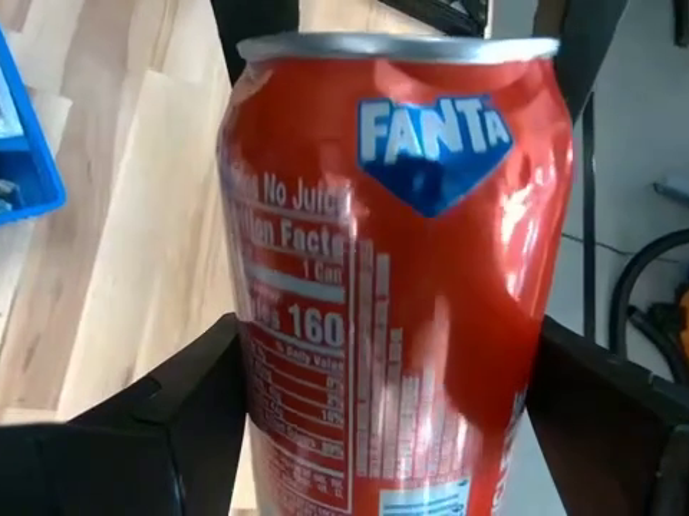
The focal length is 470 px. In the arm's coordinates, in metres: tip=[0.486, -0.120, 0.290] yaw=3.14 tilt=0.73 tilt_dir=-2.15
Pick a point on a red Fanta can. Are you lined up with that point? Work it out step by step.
Red Fanta can: at (395, 141)
Going straight down, the gripper lands at: (397, 336)
Error right in the image ≈ -0.028 m
Error up in the image ≈ 0.022 m
Image right, in the arm's axes = (cos(yaw), sin(yaw)) = (cos(3.14), sin(3.14)) = (-1.000, 0.002)
Image up, in the arm's axes = (-sin(yaw), cos(yaw)) = (-0.002, -1.000)
Move = error right × image right + error up × image up = -0.028 × (-1.000, 0.002) + 0.022 × (-0.002, -1.000) = (0.028, -0.022) m
Goal = tip + move = (0.486, -0.120) + (0.028, -0.022) = (0.514, -0.142) m
Distance to move = √(0.028² + (-0.022)²) = 0.036 m
Lined up (within 0.02 m)? 0.036 ≥ 0.02, so no
